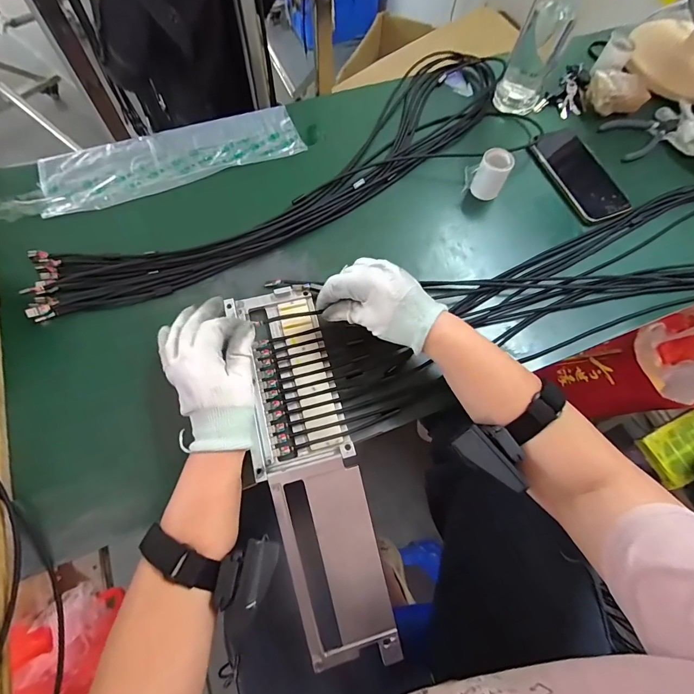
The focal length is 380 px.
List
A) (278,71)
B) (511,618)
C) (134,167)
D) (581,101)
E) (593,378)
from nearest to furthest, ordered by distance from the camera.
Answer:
(511,618) → (134,167) → (581,101) → (593,378) → (278,71)

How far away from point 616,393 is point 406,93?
59.7 cm

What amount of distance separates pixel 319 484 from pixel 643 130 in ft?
2.31

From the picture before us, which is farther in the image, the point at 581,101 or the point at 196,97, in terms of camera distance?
the point at 196,97

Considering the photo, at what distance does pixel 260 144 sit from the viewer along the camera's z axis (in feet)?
1.74

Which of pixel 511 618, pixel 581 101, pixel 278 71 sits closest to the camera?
pixel 511 618

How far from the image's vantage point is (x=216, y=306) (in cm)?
38.8

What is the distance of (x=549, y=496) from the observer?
34.7 cm

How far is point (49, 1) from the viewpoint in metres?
0.62

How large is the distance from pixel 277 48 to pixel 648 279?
60.26 inches

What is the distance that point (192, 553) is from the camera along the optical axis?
0.30 m

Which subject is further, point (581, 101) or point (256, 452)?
point (581, 101)

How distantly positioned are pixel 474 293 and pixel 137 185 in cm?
45.6

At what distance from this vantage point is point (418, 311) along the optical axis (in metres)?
0.35

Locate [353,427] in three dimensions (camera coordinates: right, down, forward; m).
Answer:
(0.006, 0.084, 0.394)

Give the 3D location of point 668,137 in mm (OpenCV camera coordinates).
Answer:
(475, -309, 562)

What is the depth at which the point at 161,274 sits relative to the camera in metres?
0.45

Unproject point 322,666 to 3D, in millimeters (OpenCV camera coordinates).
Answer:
(-24, 313, 365)

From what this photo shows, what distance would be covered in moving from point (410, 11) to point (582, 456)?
7.035 feet

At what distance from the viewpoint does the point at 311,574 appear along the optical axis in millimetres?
367

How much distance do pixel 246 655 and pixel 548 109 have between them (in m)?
0.88

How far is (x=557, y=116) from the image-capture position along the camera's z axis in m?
0.59
